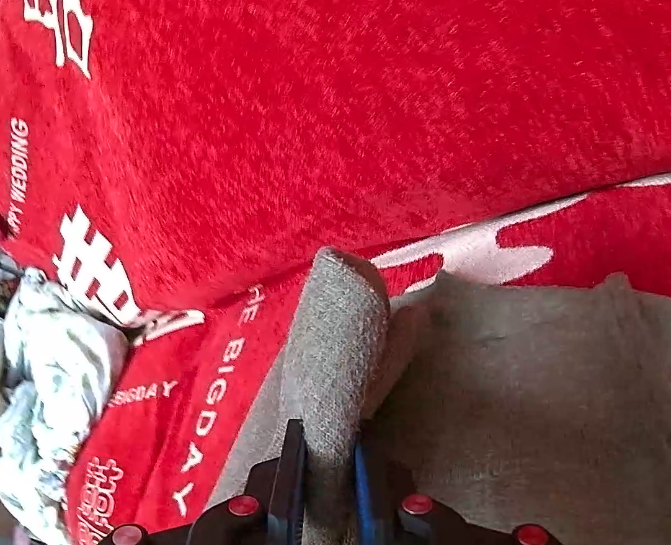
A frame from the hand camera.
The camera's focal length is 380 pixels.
Pixel (211, 278) is at a depth of 35 cm.
Measured from the camera, pixel (373, 138) is 19 cm away.
Measured point to point, pixel (365, 165) and pixel (639, 194) are 17 cm apart.
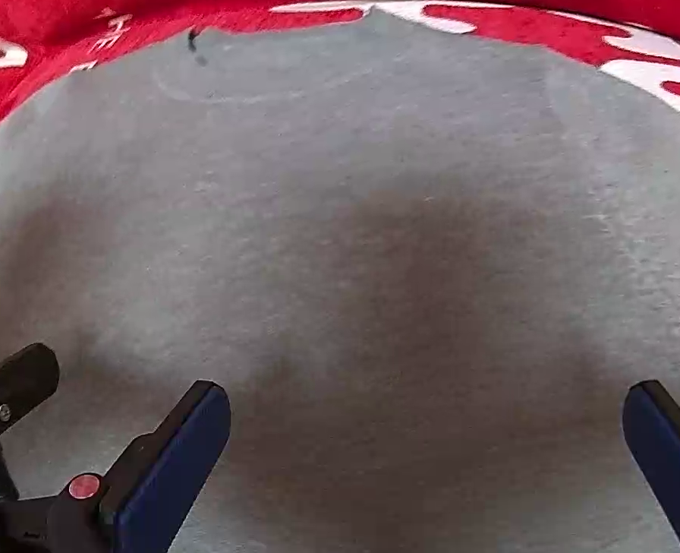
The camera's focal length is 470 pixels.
Pixel (334, 112) is at a depth of 22 cm.
Measured from the camera, pixel (543, 279) is 16 cm away.
Measured point to point, pixel (103, 492) and pixel (601, 214) are 19 cm apart.
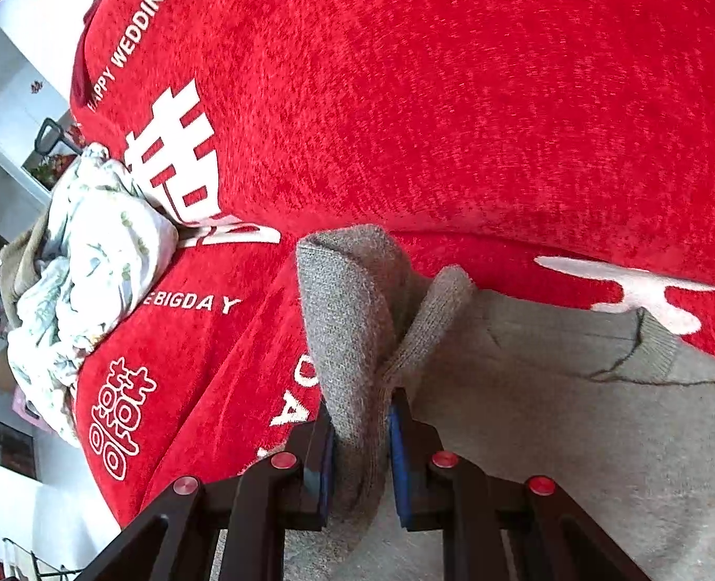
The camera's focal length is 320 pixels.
Pixel (244, 128) is at a depth of 30 cm.
Measured from the camera, pixel (149, 476) is 28 cm away.
Measured point to point, pixel (271, 168) and pixel (265, 308) are 15 cm apart.
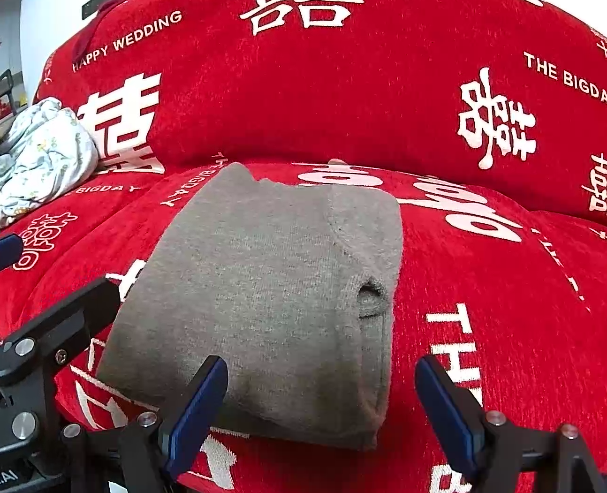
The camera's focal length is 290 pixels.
Pixel (191, 268) is at a depth of 20 cm.
Measured from the camera, pixel (566, 292) is 24 cm away.
Measured point to point, pixel (360, 125) and pixel (159, 215) are 37 cm apart.
